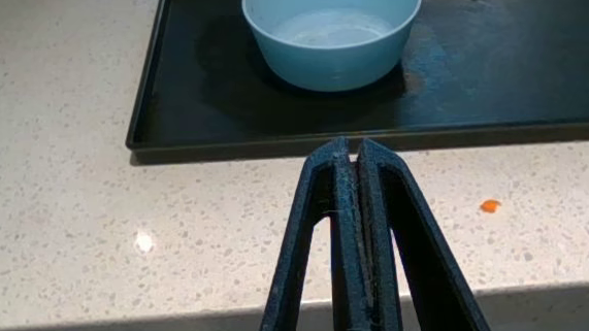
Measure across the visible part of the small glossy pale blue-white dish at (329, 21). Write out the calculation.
Physical span: about 11.5 cm
Edge pixels: (247, 21), (413, 21)
Span in the image = 413 - 247 = 166 px
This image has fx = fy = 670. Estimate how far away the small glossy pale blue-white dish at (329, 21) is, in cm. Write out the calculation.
Distance from the camera = focal length * physical span / span in the image = 670 * 11.5 / 166 = 46.4 cm
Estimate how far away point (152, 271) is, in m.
0.370
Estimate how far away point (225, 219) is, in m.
0.392
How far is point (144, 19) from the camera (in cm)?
53.1
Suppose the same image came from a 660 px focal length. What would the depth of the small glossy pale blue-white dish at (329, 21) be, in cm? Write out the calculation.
Distance from the camera = focal length * physical span / span in the image = 660 * 11.5 / 166 = 45.7 cm
